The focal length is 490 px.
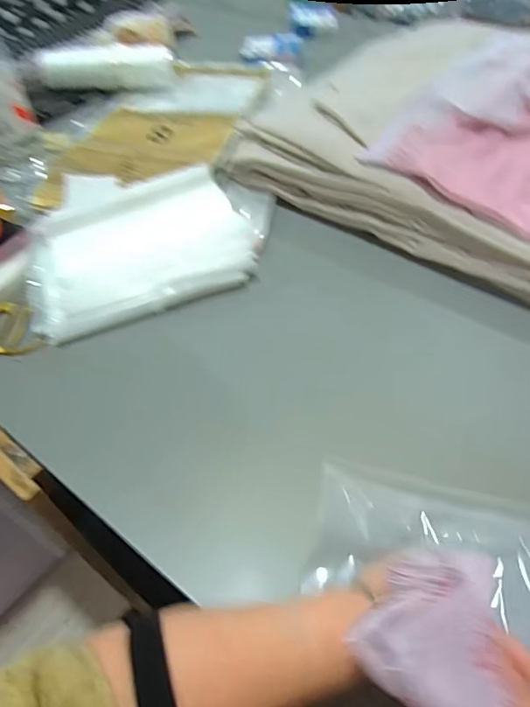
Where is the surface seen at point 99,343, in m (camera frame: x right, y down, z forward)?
(-0.185, -0.011, 0.545)

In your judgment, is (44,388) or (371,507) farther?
(44,388)

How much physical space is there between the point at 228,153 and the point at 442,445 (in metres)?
0.531

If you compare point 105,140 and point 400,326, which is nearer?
point 400,326

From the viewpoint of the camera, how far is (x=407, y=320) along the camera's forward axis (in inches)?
24.64

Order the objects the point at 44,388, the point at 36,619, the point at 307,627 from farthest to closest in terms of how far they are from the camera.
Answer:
the point at 36,619 → the point at 44,388 → the point at 307,627

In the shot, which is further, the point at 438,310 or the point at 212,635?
the point at 438,310

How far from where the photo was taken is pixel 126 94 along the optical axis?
3.014ft

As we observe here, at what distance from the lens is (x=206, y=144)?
792 mm

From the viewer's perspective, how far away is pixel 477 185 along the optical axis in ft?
1.998

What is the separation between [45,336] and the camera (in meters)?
0.547

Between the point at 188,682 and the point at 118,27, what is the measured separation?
107.8cm

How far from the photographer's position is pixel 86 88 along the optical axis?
36.05 inches

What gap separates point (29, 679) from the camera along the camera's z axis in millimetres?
259

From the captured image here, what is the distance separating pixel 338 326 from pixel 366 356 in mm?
54

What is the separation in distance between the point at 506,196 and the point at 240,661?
58.1cm

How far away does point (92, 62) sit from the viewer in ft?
2.973

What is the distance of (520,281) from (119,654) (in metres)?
0.535

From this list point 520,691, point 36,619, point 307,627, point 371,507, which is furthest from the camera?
point 36,619

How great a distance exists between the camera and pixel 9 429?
50.2cm

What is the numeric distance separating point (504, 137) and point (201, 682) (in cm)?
72.2

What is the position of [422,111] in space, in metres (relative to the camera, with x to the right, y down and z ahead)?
(0.209, -0.320, 0.647)

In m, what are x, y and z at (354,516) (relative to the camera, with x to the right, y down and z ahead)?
(0.074, 0.135, 0.403)
